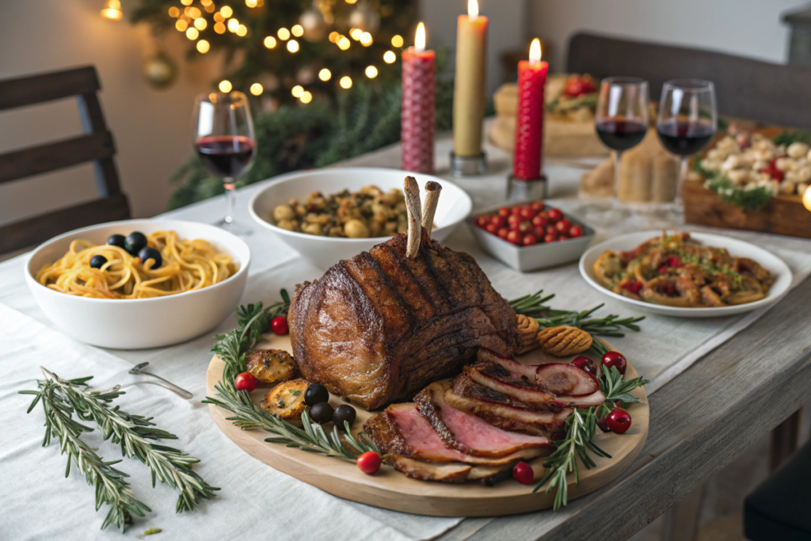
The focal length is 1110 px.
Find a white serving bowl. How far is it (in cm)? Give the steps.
Location: (140, 310)
Edges: (36, 299), (244, 284)
Size in pixels = sqrt((244 - 36)^2 + (299 - 284)^2) = 209 px
Real size ≈ 19.7 cm
Distance = focal length * real size / size in pixels = 1110 * 19.7 / 209 = 104.6 cm
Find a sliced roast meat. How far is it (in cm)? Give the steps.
Location: (425, 438)
Edges: (365, 424), (534, 458)
Size in pixels = sqrt((534 - 365)^2 + (458 - 424)^2) = 172 px
Real size ≈ 13.7 cm
Distance = focal length * real size / size in pixels = 1110 * 13.7 / 172 = 88.4 cm
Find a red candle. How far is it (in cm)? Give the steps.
Location: (417, 105)
Edges: (417, 172), (420, 23)
Size in pixels = sqrt((420 - 417)^2 + (172 - 23)^2) = 149 px
Real size ≈ 20.1 cm
Distance = focal length * real size / size in pixels = 1110 * 20.1 / 149 = 149.7 cm
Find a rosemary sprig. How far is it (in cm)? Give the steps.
Location: (138, 440)
Edges: (42, 368), (209, 498)
Size in pixels = sqrt((209 - 42)^2 + (498 - 368)^2) = 212 px
Real size ≈ 17.5 cm
Distance = focal length * real size / size in pixels = 1110 * 17.5 / 212 = 91.6 cm
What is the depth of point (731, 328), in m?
1.10
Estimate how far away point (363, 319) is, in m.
0.93
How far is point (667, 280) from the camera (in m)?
1.14
